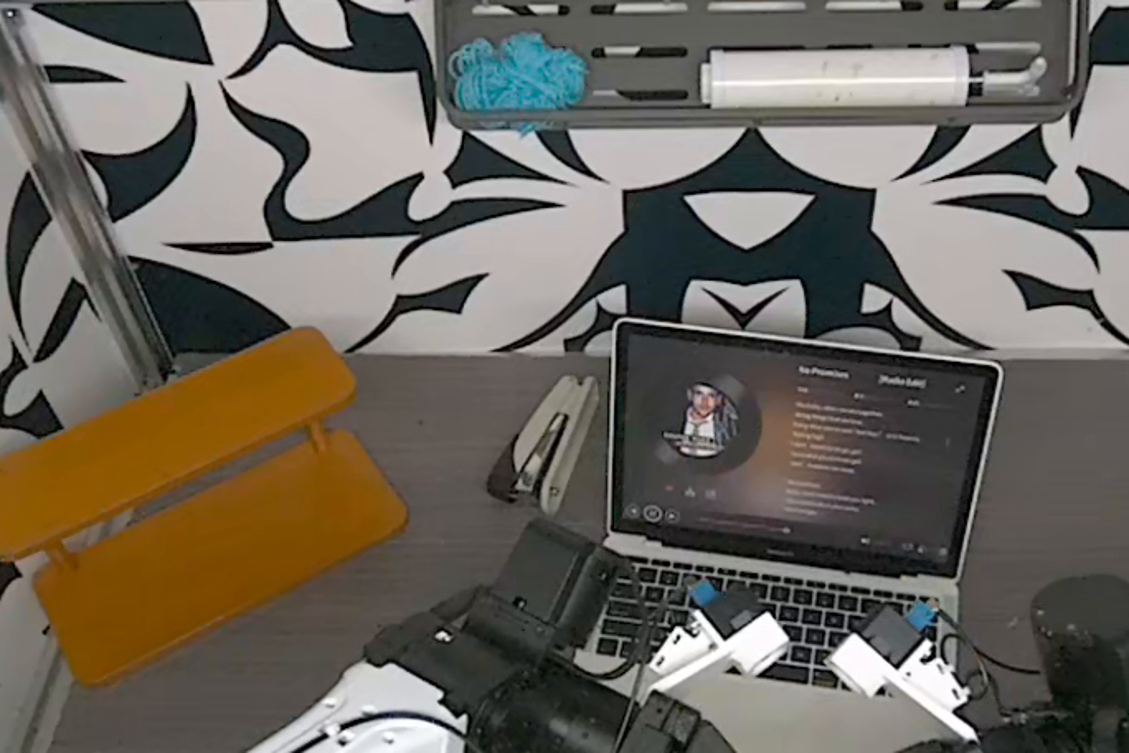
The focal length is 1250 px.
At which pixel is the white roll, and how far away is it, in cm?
(842, 76), 90.9 cm
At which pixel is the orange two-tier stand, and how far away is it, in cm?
(160, 509), 109.1 cm
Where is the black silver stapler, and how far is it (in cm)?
(545, 459), 110.3 cm
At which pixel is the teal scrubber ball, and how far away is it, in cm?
(527, 76), 92.0 cm
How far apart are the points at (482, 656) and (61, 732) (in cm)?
52.3
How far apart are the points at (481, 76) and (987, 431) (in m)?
0.467
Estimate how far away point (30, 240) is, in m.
1.064
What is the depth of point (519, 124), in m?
0.933
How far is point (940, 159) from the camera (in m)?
1.100
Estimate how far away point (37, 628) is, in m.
1.046
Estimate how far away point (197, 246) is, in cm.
115.8
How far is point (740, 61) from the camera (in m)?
0.920
